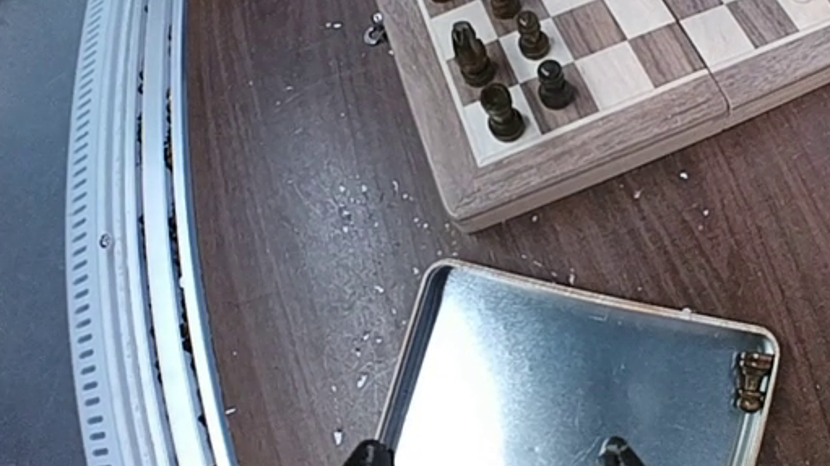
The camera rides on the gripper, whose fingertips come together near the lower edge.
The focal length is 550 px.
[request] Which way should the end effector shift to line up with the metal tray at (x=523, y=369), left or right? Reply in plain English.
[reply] Hmm, right.
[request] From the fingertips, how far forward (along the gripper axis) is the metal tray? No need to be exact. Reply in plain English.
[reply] 12 centimeters more.
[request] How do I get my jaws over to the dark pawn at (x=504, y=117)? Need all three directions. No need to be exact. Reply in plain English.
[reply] I'd say 1 centimeter right, 1 centimeter up and 17 centimeters forward.
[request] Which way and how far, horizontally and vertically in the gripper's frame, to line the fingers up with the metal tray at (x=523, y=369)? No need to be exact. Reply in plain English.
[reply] Aligning the claw with the metal tray at (x=523, y=369) in the gripper's frame takes 2 centimeters right and 9 centimeters down.
